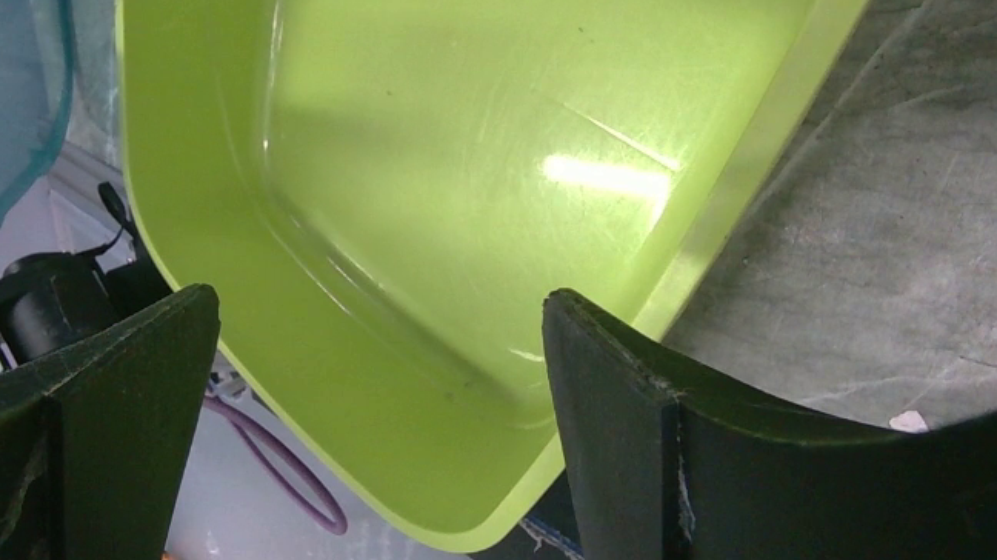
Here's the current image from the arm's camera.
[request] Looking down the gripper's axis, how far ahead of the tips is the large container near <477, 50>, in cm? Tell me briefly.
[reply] Estimated 15.5 centimetres.
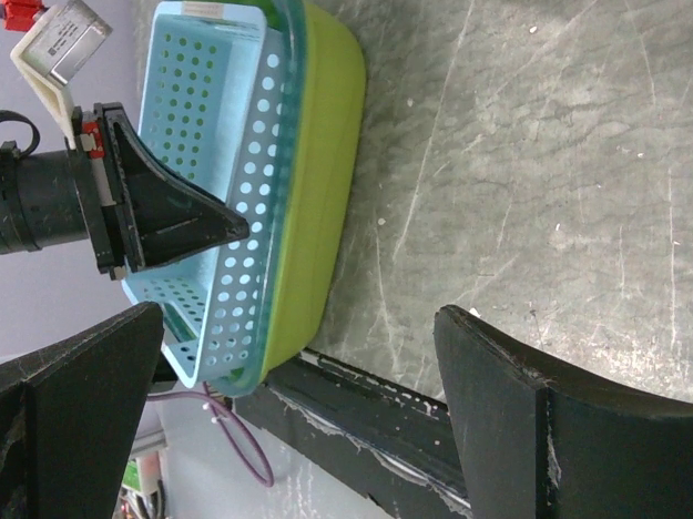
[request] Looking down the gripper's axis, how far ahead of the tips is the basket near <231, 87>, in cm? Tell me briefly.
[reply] Estimated 40.3 centimetres.
